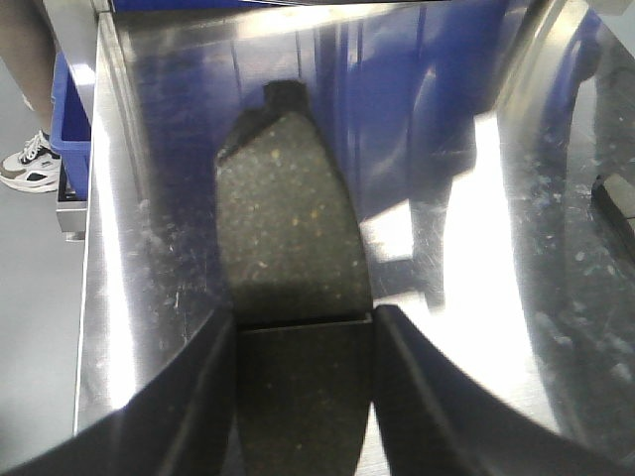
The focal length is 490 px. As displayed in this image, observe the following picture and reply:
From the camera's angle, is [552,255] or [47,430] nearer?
[552,255]

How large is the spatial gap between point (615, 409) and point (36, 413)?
111.1 cm

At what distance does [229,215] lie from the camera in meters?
0.110

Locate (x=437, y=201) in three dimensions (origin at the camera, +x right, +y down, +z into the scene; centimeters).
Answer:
(11.4, -1.2, 43.2)

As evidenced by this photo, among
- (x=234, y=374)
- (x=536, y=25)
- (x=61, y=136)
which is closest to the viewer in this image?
(x=234, y=374)

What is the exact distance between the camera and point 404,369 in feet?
0.292

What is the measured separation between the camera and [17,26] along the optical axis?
3.310 feet

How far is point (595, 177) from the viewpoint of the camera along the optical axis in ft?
1.531

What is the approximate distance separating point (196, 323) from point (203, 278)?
3.6 cm

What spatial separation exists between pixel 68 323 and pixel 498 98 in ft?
3.548

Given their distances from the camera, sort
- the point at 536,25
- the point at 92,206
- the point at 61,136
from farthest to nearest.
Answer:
the point at 61,136, the point at 536,25, the point at 92,206

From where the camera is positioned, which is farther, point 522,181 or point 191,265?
point 522,181

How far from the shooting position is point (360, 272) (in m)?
0.111

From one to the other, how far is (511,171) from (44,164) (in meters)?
1.242

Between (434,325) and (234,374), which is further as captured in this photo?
(434,325)

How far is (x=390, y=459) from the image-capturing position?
9.9 cm

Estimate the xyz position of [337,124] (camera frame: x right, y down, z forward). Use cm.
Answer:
(3.0, -8.9, 47.7)

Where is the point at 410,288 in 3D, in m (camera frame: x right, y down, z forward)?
(0.080, 0.056, 0.379)

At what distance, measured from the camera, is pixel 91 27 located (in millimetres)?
550

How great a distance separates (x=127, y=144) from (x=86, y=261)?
4.83 inches

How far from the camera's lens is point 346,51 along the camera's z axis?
545 millimetres

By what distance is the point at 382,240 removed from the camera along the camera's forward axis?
0.402 m

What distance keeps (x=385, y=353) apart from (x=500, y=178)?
0.391 metres
